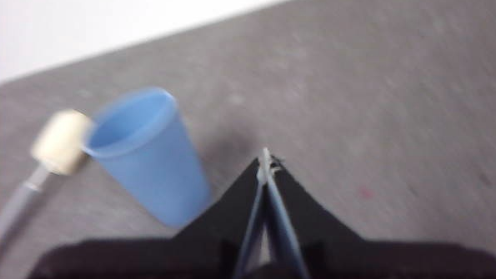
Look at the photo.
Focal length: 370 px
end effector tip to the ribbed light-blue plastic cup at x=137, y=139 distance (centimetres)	18.5
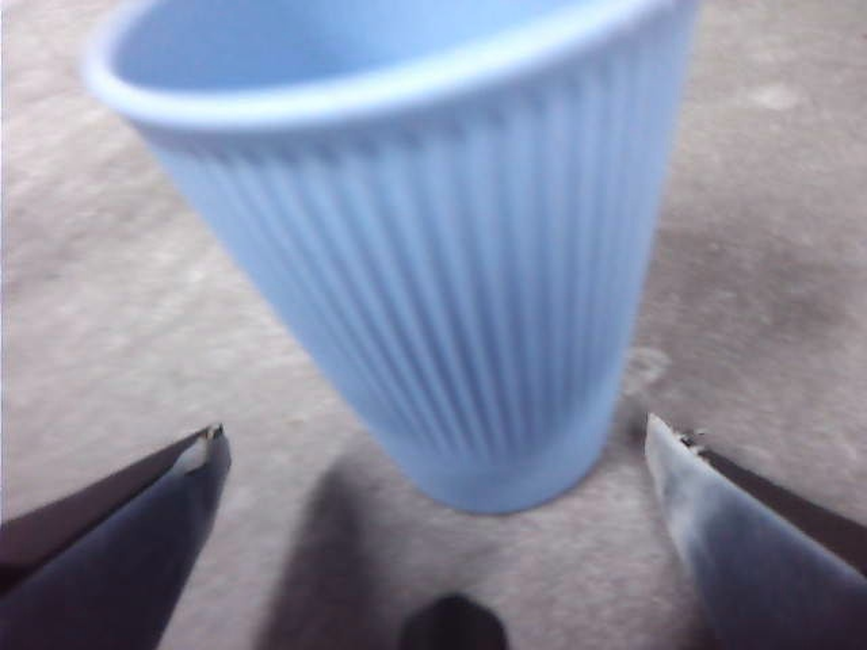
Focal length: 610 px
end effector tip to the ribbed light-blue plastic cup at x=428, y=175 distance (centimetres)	8.4
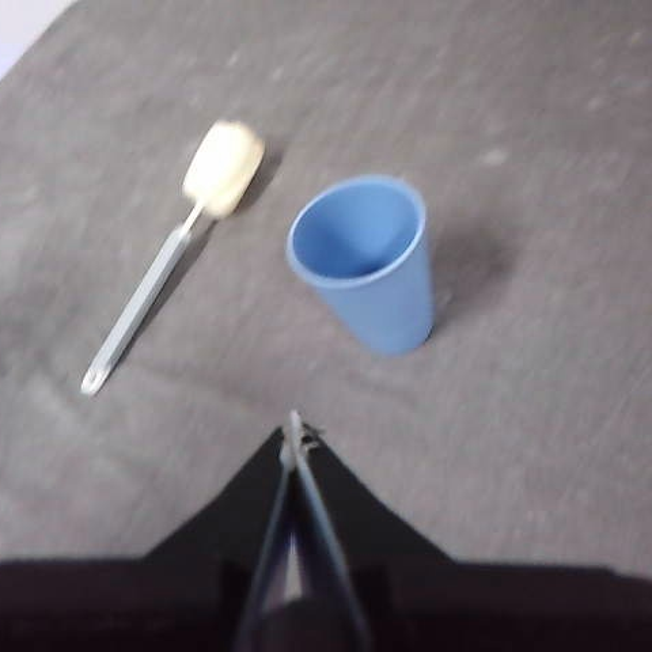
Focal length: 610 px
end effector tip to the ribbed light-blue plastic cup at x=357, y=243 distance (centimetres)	29.0
